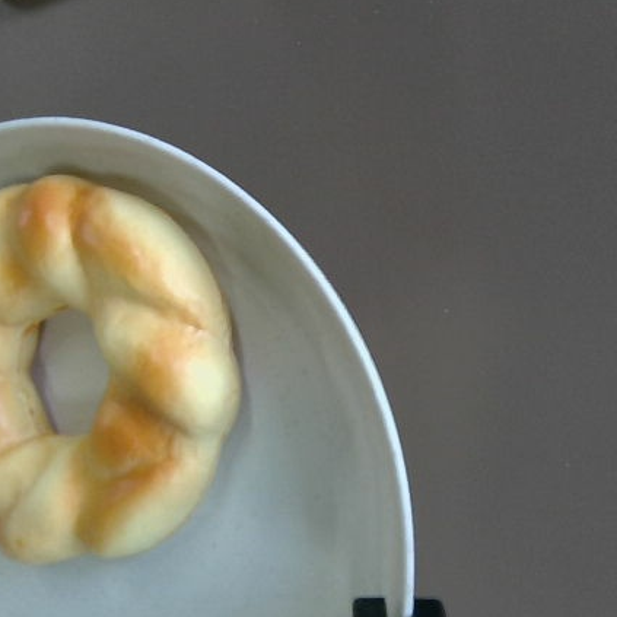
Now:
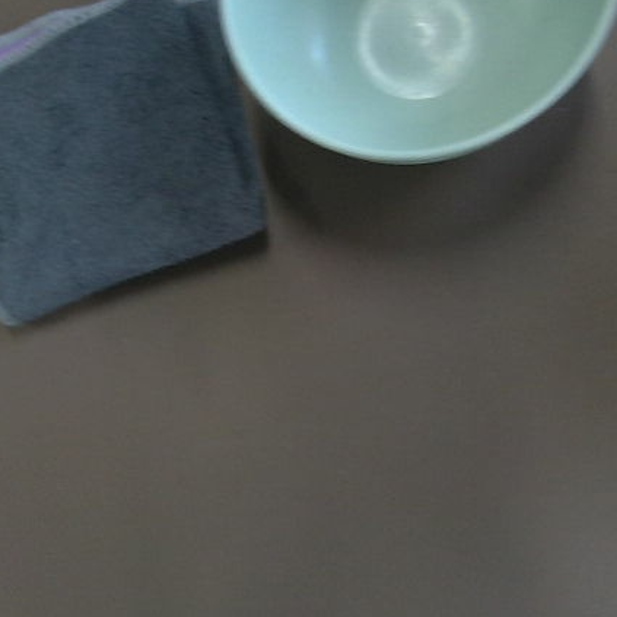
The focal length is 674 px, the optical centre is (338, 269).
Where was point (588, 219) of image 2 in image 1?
out of view
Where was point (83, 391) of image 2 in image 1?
out of view
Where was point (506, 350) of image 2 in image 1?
out of view
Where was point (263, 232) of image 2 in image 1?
out of view
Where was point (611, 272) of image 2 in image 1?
out of view
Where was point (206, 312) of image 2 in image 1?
out of view
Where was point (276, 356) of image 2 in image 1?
out of view
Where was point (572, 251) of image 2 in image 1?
out of view
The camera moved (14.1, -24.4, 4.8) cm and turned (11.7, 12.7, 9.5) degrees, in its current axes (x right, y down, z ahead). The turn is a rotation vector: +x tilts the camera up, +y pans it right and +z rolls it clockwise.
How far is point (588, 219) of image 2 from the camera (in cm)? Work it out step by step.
Same point in image 1: out of view, so can't triangulate
Estimated depth ~ 25.4 cm
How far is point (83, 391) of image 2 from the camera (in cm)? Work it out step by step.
Same point in image 1: out of view, so can't triangulate
Estimated depth ~ 27.7 cm
